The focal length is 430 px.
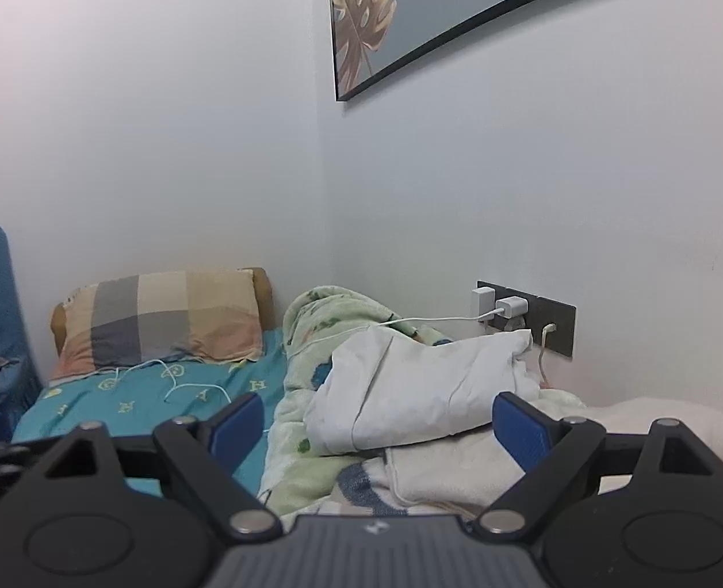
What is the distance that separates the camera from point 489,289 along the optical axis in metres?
0.77

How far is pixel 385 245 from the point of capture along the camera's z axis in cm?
123.0

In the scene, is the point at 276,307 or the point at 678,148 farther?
the point at 276,307

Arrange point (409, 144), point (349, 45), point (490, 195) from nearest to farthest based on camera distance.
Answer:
point (490, 195)
point (409, 144)
point (349, 45)

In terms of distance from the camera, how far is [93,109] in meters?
1.27

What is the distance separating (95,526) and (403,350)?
0.49 m

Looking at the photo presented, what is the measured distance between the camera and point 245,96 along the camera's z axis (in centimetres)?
147.0

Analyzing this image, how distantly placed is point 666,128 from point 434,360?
0.43 metres

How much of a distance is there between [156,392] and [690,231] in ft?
3.72

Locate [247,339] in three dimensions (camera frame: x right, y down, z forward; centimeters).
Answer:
(-34.8, 13.6, 126.6)

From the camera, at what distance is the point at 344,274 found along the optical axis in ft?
5.19

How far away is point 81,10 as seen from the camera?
3.736ft

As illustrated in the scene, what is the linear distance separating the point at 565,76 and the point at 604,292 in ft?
1.12

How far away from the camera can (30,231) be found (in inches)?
49.41

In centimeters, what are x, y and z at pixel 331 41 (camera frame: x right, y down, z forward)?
(-11.6, -91.3, 135.6)

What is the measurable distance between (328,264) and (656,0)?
1470mm

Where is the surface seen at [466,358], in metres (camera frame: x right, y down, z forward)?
(0.115, 0.070, 0.456)

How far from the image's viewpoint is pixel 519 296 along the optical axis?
0.71 metres

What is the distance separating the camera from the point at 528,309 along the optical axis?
2.273 feet

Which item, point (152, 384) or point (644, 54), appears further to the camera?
point (152, 384)

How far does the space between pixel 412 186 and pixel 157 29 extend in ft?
4.00

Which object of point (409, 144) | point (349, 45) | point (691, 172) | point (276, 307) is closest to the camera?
point (691, 172)
